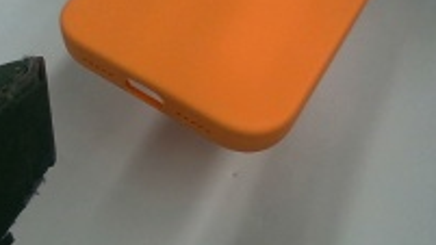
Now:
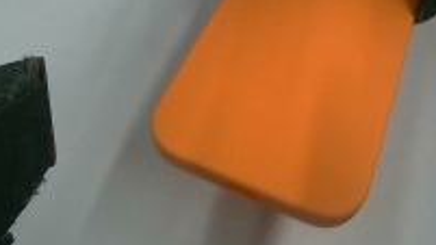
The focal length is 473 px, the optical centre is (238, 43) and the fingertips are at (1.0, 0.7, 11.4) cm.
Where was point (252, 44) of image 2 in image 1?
out of view
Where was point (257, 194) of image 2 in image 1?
[175, 102]
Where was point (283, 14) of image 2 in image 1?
out of view
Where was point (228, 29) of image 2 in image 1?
out of view
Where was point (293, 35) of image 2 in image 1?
out of view
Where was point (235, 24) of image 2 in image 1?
out of view
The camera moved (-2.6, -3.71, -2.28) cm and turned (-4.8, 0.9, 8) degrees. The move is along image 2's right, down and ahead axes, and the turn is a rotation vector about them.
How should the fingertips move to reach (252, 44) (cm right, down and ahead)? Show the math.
Same point in image 1: out of view, so can't triangulate
Depth: about 17.8 cm
Right of the camera = (x - centre x) * depth / focal length = (252 - 238) * 17.8 / 473 = 0.5 cm
Down from the camera = (y - centre y) * depth / focal length = (44 - 43) * 17.8 / 473 = 0.0 cm
From the fingertips = (right, down, depth) - fingertips = (0.5, 0.0, 17.8) - (1.0, 0.7, 11.4) = (-0.5, -0.7, 6.4) cm
Between the fingers? no
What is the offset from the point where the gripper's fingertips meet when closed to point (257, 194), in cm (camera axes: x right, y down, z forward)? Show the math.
Same point in image 1: (175, 102)
Lens distortion: small
With the camera's turn undone = (175, 102) rotated by (4.8, -0.9, -8) degrees = (174, 71)
Shift in y = 71 - 194 = -123 px
Pixels from centre = 71 - 43 = 28 px
Depth = (focal length * move down - pixels from centre * move ahead) / shift = (473 * (-3.71) - 28 * (-2.28)) / (-123) = (-1754.83 - (-63.84)) / (-123) = -1690.99 / (-123) = 13.7 cm
Right of the camera = (x - centre x) * depth / focal length = (257 - 238) * 13.7 / 473 = 0.6 cm
Down from the camera = (y - centre y) * depth / focal length = (194 - 43) * 13.7 / 473 = 4.4 cm
From the fingertips = (right, down, depth) - fingertips = (0.6, 4.4, 13.7) - (1.0, 0.7, 11.4) = (-0.4, 3.7, 2.3) cm
Between the fingers? no
